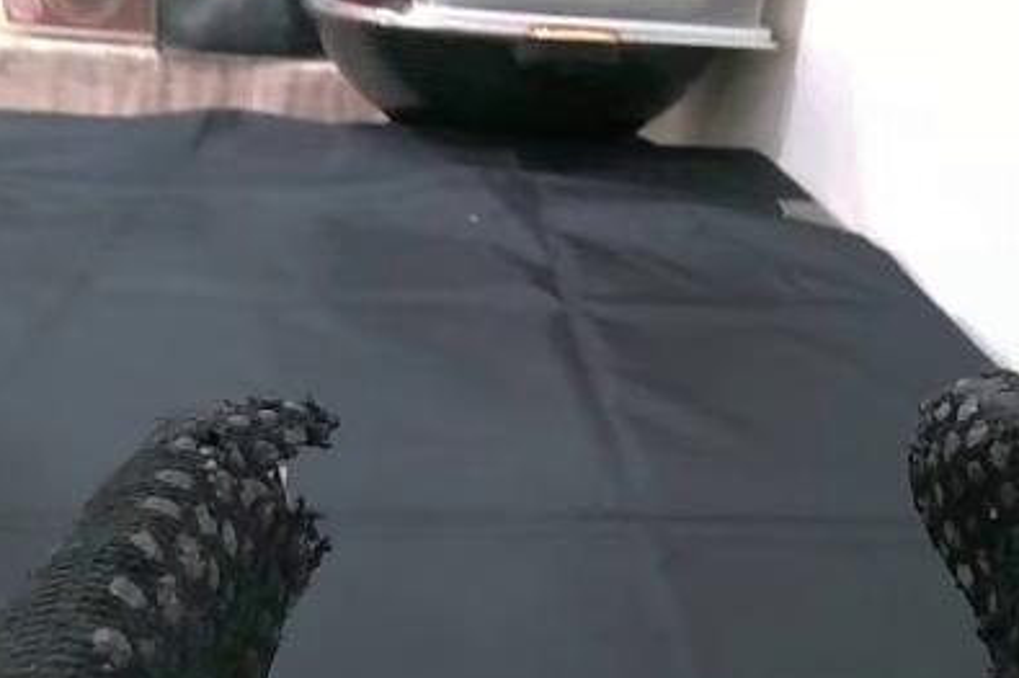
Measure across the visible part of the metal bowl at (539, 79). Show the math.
Physical span: about 28.1 cm
Edges: (319, 30), (667, 108)
Span in the image = sqrt((667 - 319)^2 + (108 - 30)^2) = 357 px
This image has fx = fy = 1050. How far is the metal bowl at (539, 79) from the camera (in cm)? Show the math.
Depth = focal length * physical span / span in the image = 1050 * 28.1 / 357 = 82.6 cm
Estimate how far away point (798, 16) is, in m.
0.747
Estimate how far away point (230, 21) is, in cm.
101.3
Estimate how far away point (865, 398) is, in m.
0.437
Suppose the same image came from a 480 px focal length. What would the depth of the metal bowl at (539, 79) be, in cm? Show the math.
Depth = focal length * physical span / span in the image = 480 * 28.1 / 357 = 37.8 cm
